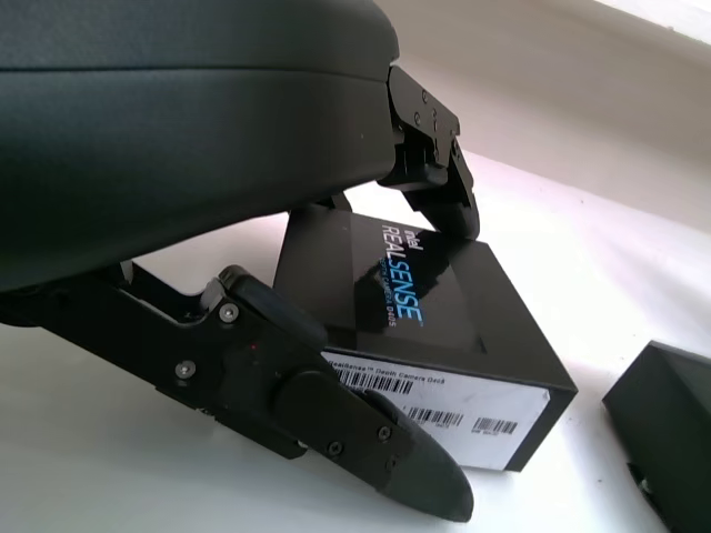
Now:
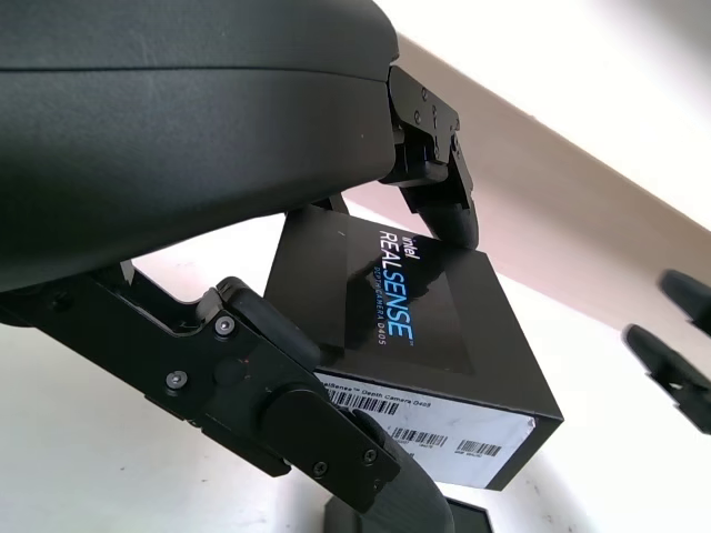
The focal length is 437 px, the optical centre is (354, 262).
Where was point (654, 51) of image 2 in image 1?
out of view
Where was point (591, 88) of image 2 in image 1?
out of view
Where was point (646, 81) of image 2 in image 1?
out of view
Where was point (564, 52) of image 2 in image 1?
out of view
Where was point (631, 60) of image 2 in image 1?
out of view
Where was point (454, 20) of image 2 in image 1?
out of view
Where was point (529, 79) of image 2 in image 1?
out of view
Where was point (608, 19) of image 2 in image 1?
out of view
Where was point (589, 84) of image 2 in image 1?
out of view
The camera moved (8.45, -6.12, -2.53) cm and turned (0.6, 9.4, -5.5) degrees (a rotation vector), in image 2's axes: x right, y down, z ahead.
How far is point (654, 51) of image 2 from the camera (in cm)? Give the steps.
In image 1: out of view, so can't triangulate
Estimated depth ≈ 47.6 cm
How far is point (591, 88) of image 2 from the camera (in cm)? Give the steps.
In image 1: out of view, so can't triangulate
Estimated depth ≈ 48.9 cm
